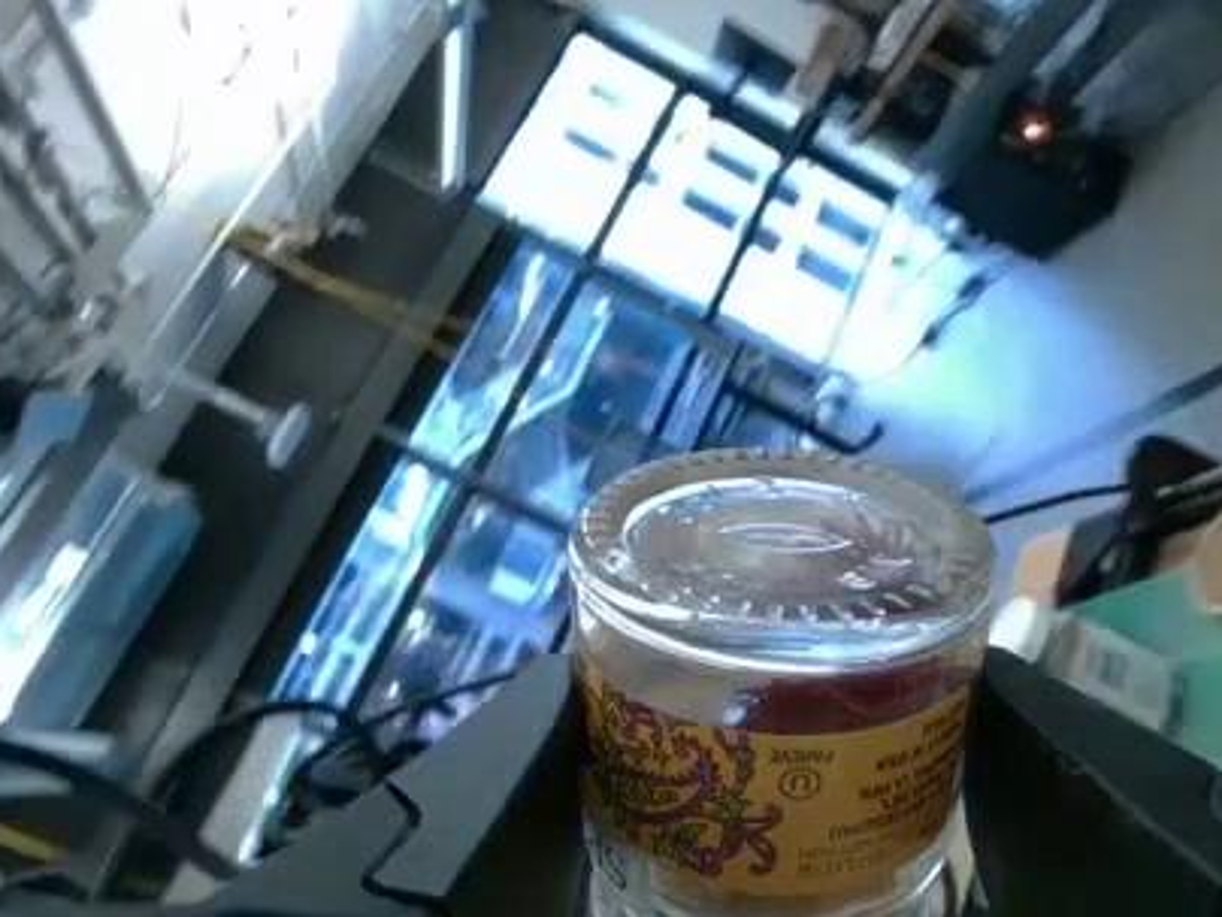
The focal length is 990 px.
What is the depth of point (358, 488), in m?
3.809
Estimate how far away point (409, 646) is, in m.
3.750
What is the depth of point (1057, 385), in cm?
302.2
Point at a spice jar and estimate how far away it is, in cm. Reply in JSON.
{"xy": [775, 727], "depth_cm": 8.5}
